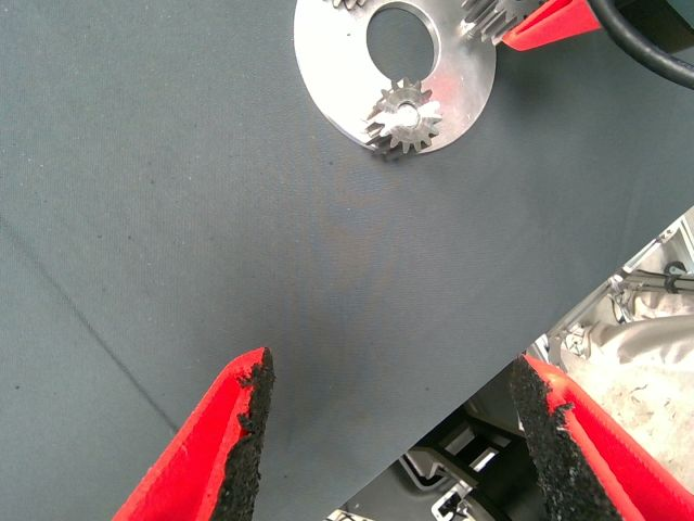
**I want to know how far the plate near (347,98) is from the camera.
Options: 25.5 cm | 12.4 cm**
25.5 cm

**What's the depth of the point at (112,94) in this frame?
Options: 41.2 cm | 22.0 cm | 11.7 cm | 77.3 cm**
22.0 cm

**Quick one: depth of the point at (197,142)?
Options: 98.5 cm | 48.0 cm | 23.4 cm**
23.4 cm

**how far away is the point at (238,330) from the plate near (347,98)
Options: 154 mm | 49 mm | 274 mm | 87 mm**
154 mm

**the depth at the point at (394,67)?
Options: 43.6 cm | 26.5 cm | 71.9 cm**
26.5 cm

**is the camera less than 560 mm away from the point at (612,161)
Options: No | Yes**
Yes

